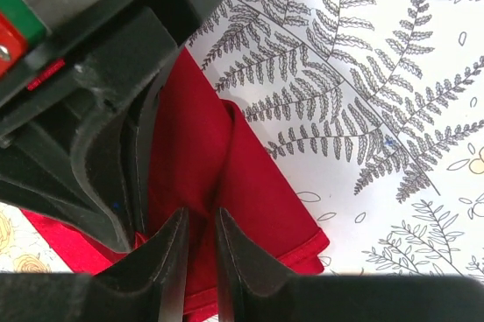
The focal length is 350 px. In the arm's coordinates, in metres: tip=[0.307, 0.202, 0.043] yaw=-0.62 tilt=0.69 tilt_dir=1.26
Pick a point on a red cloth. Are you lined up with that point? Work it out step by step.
Red cloth: pixel (209, 163)
Going straight down, the gripper lands at: (213, 200)
Gap right in the image ≈ -0.001 m
Gap up in the image ≈ 0.020 m
Image right, in the arm's axes = (cos(yaw), sin(yaw)) = (cos(-0.62), sin(-0.62)) = (0.814, -0.581)
Image up, in the arm's axes = (-sin(yaw), cos(yaw)) = (0.581, 0.814)
Move = gap right * image right + gap up * image up = -0.001 * (0.814, -0.581) + 0.020 * (0.581, 0.814) = (0.011, 0.017) m
Goal = tip + move = (0.307, 0.202) + (0.011, 0.017) = (0.318, 0.219) m
Distance to move = sqrt(0.011^2 + 0.017^2) = 0.02025 m
Lined up (within 0.02 m)? 0.02025 >= 0.02, so no
